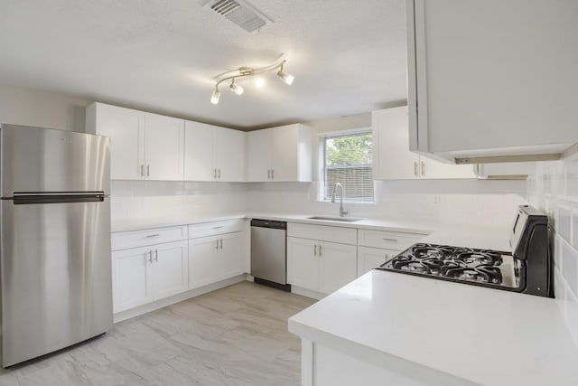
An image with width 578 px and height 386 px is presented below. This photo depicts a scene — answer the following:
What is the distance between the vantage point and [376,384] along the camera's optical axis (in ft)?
2.32

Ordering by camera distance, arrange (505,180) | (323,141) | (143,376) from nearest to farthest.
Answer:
(143,376) → (505,180) → (323,141)

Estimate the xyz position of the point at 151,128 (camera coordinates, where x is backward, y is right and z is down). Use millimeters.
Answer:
(-3379, -1575, -733)

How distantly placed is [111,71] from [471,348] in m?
2.88

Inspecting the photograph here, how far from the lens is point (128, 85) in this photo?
2.73 meters

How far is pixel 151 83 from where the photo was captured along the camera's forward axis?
2686mm

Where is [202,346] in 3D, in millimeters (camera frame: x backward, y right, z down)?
(-2461, -718, 1279)

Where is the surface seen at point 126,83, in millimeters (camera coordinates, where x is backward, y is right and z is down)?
(-2680, -1470, -991)

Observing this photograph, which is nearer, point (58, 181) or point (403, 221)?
point (58, 181)

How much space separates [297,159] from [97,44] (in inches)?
98.8

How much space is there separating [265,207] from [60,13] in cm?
346

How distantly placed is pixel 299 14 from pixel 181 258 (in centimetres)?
277

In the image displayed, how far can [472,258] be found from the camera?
1463mm

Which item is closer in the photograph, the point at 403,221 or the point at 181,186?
the point at 403,221

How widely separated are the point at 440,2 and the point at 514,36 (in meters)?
0.17

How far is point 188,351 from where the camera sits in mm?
2395

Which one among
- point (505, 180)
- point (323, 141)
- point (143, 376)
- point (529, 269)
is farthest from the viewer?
point (323, 141)

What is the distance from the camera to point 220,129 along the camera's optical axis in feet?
13.7

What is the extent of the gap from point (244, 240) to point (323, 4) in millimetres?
3136

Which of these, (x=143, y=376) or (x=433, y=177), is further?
(x=433, y=177)

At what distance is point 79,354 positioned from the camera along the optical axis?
2.36 meters

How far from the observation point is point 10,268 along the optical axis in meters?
2.14

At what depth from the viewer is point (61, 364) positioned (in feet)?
7.31
